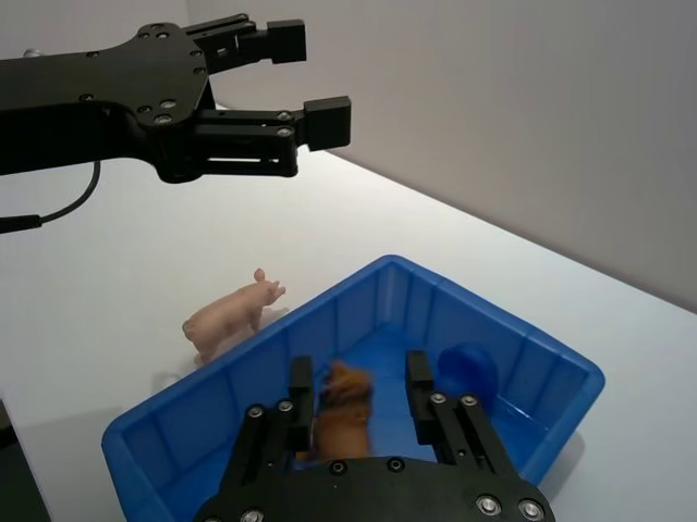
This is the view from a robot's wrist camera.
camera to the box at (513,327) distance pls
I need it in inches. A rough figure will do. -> Approximately 11 inches.
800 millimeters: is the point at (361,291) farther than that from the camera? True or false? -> False.
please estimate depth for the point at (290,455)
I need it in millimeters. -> Approximately 131 millimeters.
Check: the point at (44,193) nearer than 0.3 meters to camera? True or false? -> False.
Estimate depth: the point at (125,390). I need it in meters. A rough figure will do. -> Approximately 0.33 meters.
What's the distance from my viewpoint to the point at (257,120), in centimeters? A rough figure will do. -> Approximately 16 centimeters.
